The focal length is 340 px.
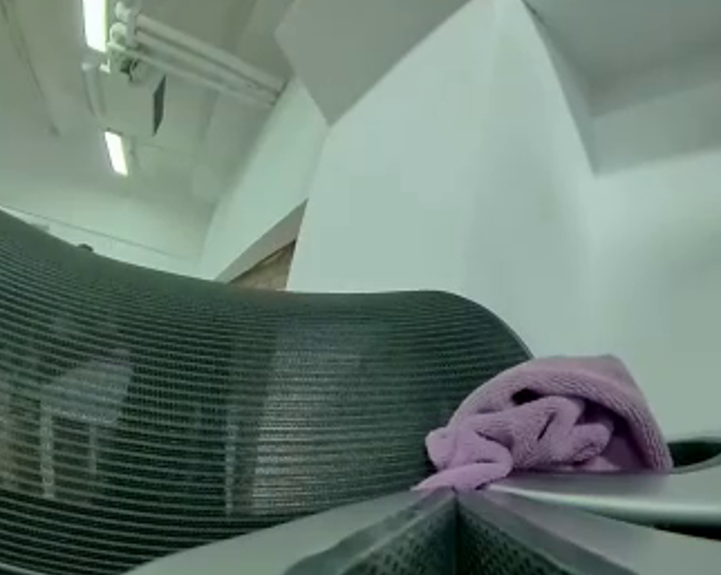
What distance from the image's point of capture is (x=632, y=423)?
0.079m

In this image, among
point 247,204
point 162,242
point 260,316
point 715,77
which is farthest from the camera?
point 162,242

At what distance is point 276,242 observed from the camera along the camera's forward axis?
1.267m

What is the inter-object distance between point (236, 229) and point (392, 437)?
1.931 meters

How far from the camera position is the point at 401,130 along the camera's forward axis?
1.203ft

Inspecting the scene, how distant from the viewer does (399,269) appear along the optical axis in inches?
11.42

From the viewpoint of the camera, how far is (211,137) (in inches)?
137.67

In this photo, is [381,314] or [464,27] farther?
[464,27]

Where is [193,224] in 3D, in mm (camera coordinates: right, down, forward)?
(-2289, -866, 4631)

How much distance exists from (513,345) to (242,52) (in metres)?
3.043

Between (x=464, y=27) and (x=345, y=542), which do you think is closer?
(x=345, y=542)

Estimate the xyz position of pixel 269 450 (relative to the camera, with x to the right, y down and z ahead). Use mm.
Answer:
(-41, 67, 135)

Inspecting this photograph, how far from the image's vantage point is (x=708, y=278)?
201mm

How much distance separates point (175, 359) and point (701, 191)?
436 millimetres

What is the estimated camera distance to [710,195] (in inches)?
8.32

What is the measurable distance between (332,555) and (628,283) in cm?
35.3

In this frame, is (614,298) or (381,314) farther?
(614,298)

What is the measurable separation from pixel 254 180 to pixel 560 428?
199.9 centimetres

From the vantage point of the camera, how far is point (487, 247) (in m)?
0.226

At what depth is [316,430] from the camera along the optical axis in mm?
139

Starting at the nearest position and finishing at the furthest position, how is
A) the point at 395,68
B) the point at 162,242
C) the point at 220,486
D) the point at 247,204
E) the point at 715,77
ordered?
1. the point at 220,486
2. the point at 715,77
3. the point at 395,68
4. the point at 247,204
5. the point at 162,242

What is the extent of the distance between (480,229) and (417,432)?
15.0 centimetres

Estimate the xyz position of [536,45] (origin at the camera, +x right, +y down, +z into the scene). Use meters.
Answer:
(0.168, -0.266, 0.289)
